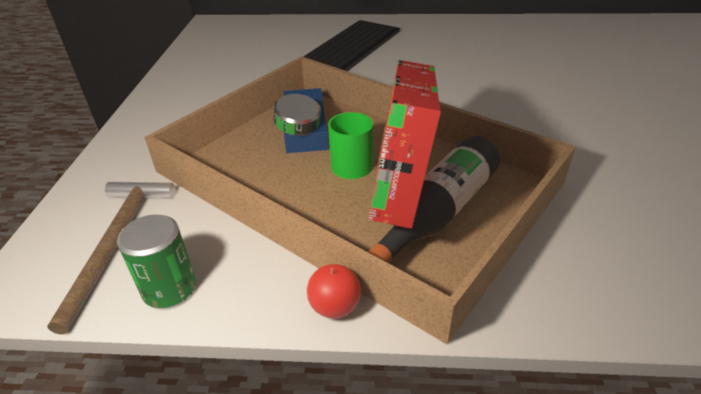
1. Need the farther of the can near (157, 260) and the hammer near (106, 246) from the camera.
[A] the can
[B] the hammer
B
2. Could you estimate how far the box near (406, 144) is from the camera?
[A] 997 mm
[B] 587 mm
B
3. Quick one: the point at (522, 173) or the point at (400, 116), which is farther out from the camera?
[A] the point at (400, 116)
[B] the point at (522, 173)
B
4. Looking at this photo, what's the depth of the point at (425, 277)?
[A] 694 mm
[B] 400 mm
A
